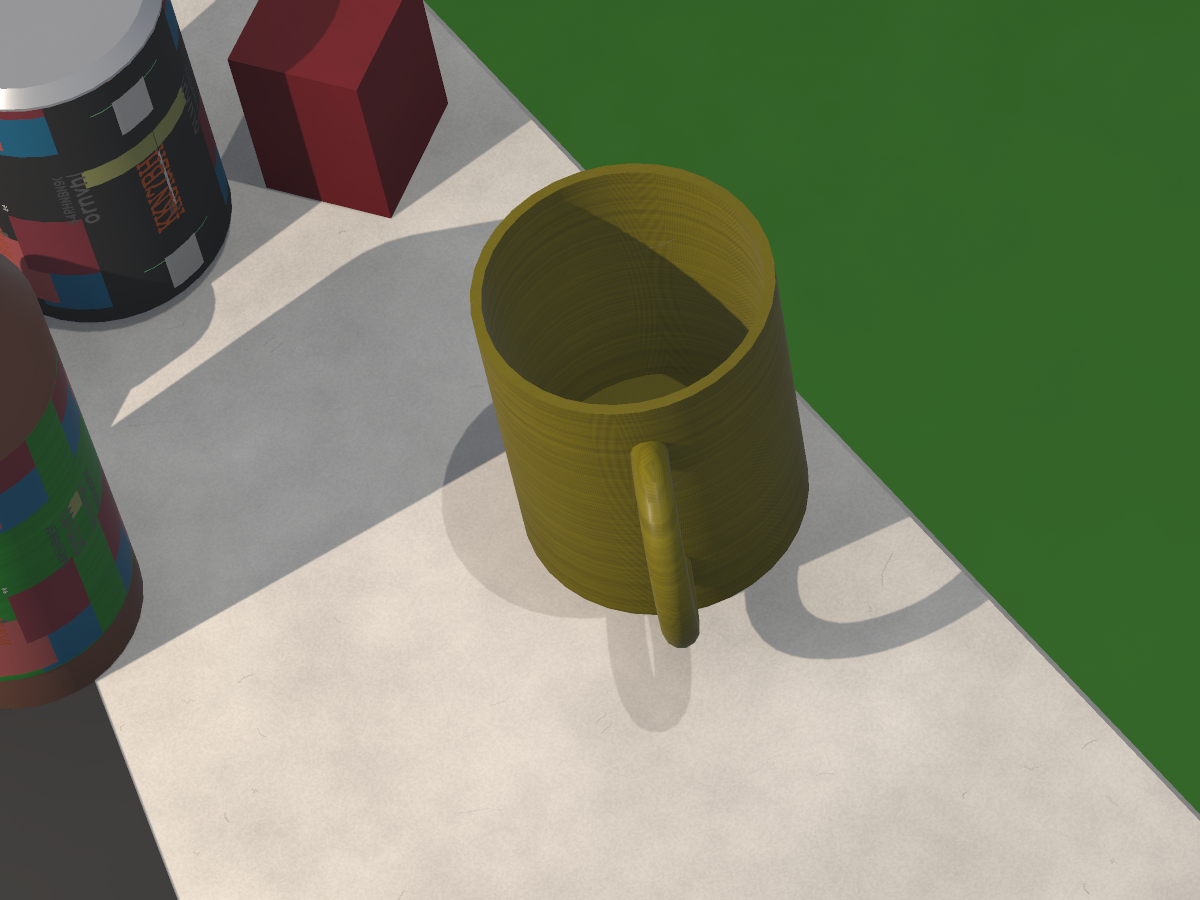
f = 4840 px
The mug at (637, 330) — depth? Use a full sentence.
The range from the camera to the mug at (637, 330) is 1.35 meters.
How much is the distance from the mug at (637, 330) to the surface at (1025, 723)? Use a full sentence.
distance from the mug at (637, 330) to the surface at (1025, 723) is roughly 0.16 meters
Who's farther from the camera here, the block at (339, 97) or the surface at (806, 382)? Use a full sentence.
Between the block at (339, 97) and the surface at (806, 382), the object deeper in the scene is the surface at (806, 382).
